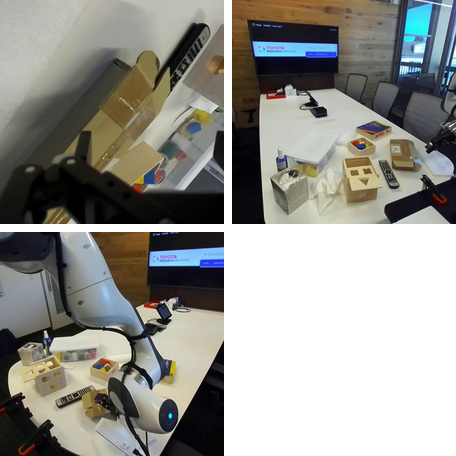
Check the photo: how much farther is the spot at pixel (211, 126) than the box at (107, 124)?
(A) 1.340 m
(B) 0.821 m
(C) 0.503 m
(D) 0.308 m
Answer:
(C)
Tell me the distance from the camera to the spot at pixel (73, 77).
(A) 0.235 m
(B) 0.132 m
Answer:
(A)
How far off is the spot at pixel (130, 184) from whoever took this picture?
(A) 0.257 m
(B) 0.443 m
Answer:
(B)
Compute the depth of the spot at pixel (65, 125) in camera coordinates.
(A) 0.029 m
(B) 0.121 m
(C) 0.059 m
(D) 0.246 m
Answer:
(D)
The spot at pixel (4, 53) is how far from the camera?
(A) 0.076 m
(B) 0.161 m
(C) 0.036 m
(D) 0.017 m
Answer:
(B)
